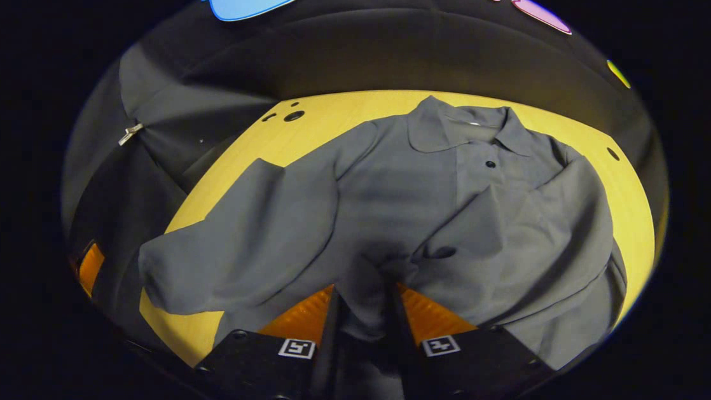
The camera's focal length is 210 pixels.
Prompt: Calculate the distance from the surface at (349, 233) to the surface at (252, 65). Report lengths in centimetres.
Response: 51.4 cm

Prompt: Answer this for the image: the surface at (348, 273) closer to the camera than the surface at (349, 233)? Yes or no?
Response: yes

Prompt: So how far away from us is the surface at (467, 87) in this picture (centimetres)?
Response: 35.3 cm

